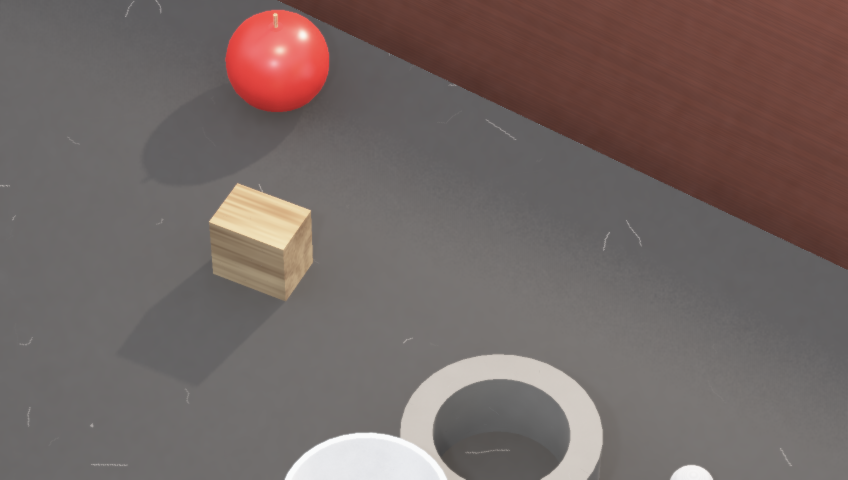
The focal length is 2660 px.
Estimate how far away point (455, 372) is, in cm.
148.8
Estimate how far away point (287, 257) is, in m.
1.56
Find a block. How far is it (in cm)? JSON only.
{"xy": [261, 242], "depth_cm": 155.5}
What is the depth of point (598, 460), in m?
1.45
